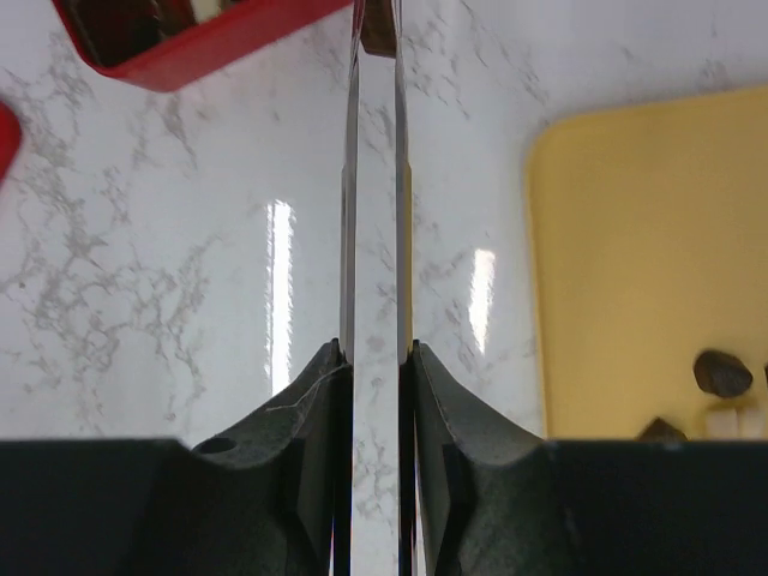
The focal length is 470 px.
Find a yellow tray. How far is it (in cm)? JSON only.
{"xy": [649, 195], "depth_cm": 30.1}
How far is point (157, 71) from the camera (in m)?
0.277
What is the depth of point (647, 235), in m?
0.307
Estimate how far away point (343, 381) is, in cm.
12.7
